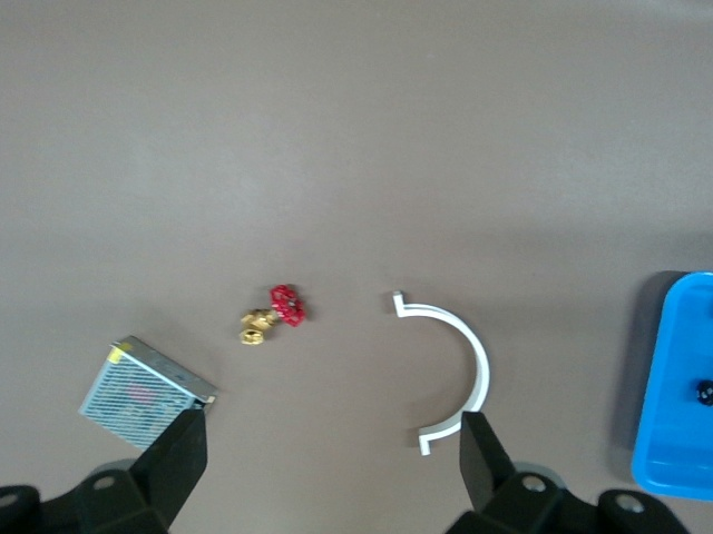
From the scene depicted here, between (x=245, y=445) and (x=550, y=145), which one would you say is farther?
(x=245, y=445)

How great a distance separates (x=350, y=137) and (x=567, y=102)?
9.53 inches

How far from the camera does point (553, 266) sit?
0.497 meters

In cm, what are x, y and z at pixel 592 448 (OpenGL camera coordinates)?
(28.5, -21.8, -52.6)

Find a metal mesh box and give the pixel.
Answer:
[146, 392]

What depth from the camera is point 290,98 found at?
485mm

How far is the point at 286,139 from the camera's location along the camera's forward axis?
49.1cm

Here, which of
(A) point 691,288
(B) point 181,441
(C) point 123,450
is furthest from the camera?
(C) point 123,450

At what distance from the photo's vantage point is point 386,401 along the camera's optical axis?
53.0cm

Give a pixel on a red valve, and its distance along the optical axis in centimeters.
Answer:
(280, 313), 47.5 centimeters

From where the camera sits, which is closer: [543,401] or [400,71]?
[400,71]

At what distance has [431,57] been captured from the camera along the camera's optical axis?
0.471 metres

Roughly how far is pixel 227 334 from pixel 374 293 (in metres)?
0.188

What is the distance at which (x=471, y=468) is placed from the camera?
0.135m

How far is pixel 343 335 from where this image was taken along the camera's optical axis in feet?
1.710

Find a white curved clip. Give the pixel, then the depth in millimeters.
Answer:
(481,372), 493 millimeters

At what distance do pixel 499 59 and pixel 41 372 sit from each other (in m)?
0.672

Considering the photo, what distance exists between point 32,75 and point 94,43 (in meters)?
0.082

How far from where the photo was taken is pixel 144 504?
3.66 inches

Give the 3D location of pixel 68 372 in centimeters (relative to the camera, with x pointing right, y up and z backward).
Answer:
(-37.3, -12.8, -54.7)
